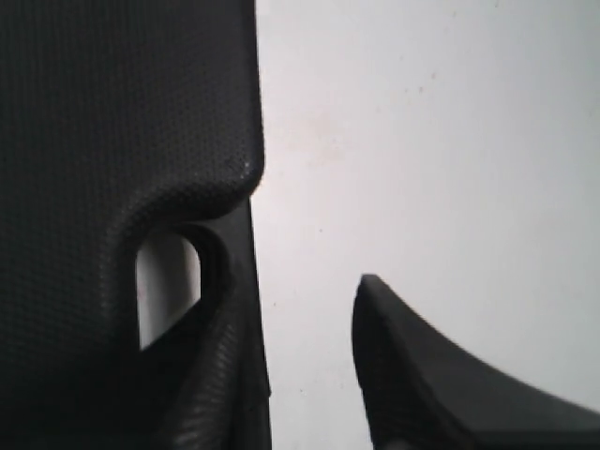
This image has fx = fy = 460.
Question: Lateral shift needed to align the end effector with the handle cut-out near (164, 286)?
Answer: 4.9 centimeters left, more or less.

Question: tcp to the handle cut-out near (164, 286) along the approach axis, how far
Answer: Roughly 4.3 centimeters.

